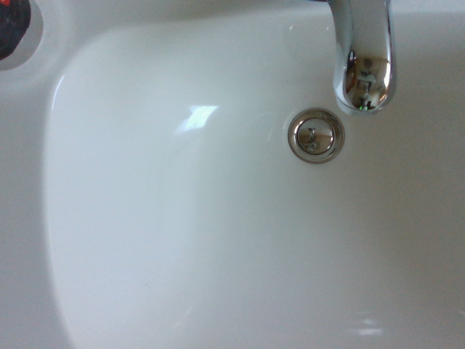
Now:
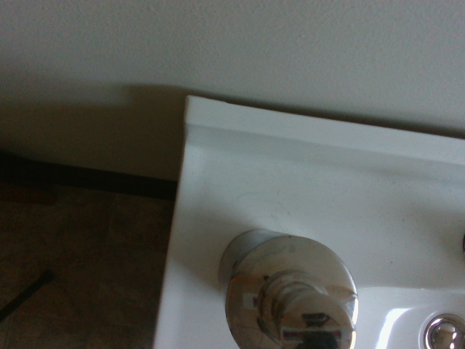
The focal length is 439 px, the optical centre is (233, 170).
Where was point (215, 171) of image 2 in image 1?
out of view
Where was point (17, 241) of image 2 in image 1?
out of view
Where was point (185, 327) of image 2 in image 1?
out of view
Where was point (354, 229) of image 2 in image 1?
out of view
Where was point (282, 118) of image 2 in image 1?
out of view
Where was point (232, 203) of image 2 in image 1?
out of view
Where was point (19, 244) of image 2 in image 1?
out of view
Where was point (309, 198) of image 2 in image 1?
out of view
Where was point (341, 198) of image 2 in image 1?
out of view
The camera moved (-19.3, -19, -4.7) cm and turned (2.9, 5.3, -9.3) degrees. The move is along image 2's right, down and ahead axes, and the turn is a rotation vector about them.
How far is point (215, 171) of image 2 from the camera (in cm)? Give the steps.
In image 1: out of view, so can't triangulate
Depth ≈ 36.0 cm
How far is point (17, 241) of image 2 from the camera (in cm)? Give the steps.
In image 1: out of view, so can't triangulate
Depth ≈ 119.5 cm
